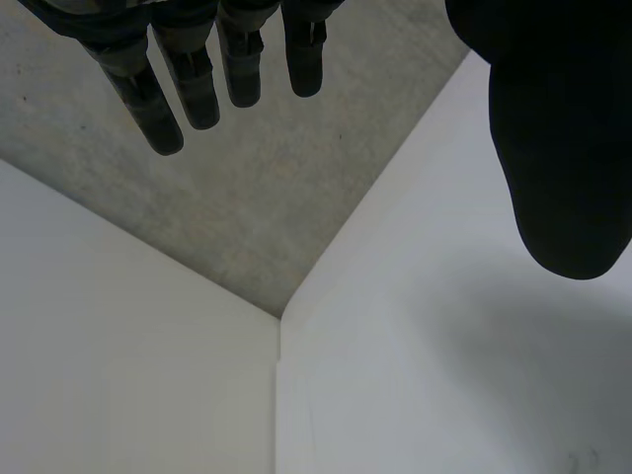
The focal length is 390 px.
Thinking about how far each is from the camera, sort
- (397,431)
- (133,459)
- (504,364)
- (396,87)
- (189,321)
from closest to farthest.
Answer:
(504,364), (397,431), (133,459), (189,321), (396,87)

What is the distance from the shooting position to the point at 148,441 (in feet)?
1.23

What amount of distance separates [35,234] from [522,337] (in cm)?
60.9

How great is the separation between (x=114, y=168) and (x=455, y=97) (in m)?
0.58

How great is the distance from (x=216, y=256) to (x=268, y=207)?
13.6 cm

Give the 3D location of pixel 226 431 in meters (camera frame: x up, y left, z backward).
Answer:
(-0.219, 0.104, -0.442)

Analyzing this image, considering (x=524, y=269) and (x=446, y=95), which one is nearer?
(x=524, y=269)

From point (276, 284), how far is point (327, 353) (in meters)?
0.31

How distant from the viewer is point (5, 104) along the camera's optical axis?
0.63m

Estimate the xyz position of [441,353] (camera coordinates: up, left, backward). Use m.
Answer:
(-0.087, -0.096, -0.297)

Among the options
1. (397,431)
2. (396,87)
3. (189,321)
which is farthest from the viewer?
(396,87)

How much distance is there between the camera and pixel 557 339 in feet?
0.72

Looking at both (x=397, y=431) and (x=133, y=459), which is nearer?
(x=397, y=431)

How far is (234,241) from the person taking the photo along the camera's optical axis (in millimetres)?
729

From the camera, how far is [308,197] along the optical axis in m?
0.72

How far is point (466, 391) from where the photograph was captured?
0.841ft

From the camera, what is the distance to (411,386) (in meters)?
0.31

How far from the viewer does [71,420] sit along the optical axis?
1.150 feet

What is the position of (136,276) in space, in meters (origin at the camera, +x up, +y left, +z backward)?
(-0.057, 0.278, -0.596)

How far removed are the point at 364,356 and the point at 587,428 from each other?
0.23 m

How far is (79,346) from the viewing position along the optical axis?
0.42 meters

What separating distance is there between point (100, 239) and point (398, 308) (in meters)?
0.49

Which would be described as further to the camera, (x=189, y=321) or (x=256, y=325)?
(x=256, y=325)
